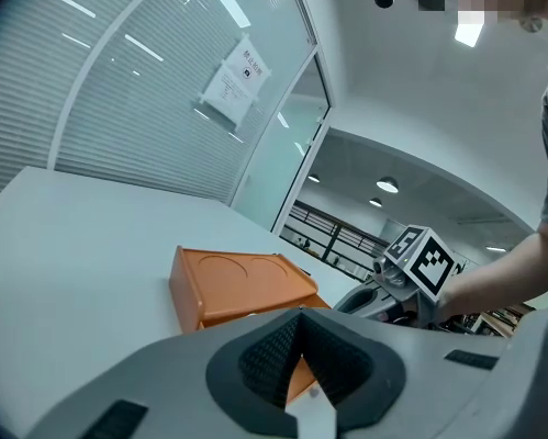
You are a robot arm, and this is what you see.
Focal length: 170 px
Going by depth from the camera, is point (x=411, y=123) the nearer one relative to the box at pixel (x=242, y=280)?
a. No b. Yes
a

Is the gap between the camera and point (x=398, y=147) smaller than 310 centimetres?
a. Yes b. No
a

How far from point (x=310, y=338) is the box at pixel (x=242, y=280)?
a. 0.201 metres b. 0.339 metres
a

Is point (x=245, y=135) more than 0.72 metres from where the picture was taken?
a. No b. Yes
b

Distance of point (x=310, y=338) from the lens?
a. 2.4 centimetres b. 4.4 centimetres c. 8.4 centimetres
c

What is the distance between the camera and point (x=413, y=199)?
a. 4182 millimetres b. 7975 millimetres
a

